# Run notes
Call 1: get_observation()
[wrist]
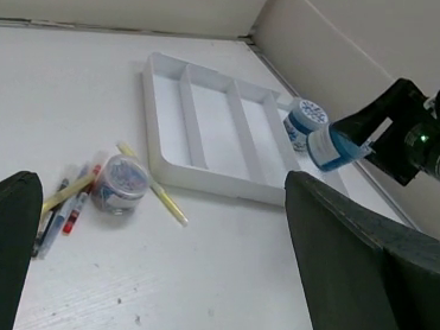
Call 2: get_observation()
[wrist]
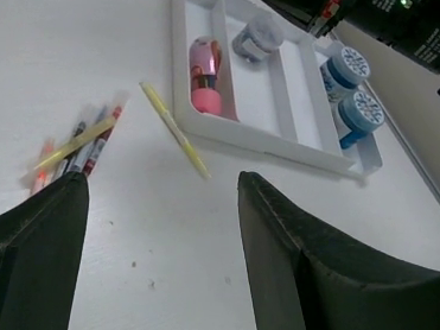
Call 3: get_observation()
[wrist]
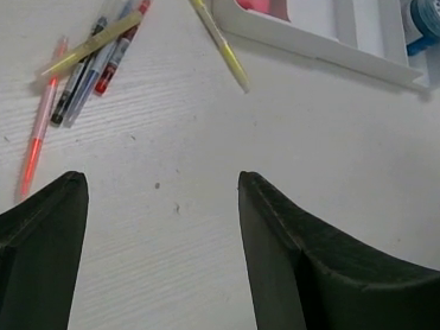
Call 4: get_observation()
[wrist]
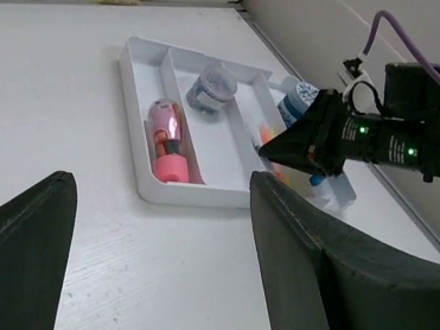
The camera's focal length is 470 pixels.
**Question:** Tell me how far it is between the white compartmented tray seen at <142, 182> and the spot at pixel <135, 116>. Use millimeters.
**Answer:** 94 millimetres

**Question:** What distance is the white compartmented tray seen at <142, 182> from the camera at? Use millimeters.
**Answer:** 546 millimetres

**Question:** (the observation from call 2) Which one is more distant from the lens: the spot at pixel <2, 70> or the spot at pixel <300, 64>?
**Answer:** the spot at pixel <300, 64>

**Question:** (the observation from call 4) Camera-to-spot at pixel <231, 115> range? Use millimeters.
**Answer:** 714 millimetres

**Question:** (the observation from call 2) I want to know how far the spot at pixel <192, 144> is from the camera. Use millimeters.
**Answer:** 577 millimetres

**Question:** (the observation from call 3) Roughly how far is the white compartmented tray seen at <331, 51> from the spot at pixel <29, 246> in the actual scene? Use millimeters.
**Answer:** 482 millimetres

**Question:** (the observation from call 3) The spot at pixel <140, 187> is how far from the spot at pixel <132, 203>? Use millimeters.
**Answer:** 16 millimetres

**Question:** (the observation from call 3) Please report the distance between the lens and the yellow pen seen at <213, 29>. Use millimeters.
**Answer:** 473 millimetres

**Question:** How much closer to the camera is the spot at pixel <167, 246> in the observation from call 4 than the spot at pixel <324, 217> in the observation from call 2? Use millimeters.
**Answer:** 108 millimetres

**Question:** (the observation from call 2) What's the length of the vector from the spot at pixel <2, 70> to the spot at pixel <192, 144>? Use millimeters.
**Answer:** 237 millimetres

